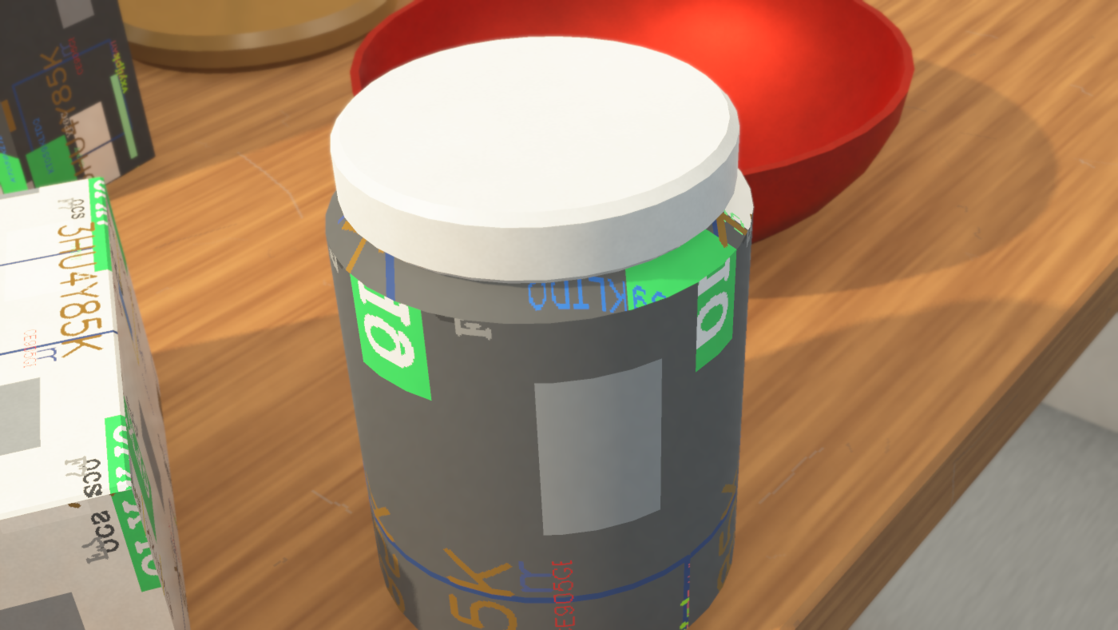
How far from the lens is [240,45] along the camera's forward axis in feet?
1.850

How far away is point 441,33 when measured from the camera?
494 mm

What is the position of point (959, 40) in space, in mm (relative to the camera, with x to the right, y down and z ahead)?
(178, -122, 574)

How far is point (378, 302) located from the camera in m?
0.244

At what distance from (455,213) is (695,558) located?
0.103m

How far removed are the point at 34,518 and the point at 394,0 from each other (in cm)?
42.0

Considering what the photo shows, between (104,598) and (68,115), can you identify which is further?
(68,115)

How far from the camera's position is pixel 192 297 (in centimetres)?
42.7

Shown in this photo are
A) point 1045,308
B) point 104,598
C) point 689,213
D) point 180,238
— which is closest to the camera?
point 689,213

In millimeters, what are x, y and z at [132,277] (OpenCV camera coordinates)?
(-145, -13, 439)

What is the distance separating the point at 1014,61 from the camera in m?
0.554

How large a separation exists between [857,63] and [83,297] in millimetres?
288

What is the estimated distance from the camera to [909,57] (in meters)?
0.426

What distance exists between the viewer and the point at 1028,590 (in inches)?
47.43

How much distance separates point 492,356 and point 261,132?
12.54 inches

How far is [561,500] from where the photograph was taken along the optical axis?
257 millimetres

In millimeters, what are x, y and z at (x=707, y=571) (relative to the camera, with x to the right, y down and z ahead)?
(34, 58, 292)

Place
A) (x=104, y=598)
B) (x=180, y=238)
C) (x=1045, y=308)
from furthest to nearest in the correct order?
(x=180, y=238) → (x=1045, y=308) → (x=104, y=598)

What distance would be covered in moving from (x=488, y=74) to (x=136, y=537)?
0.387 feet

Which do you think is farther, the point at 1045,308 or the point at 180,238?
the point at 180,238

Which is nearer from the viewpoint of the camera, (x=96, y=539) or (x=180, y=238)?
(x=96, y=539)

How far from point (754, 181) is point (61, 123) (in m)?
0.257

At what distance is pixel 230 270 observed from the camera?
44.0 cm
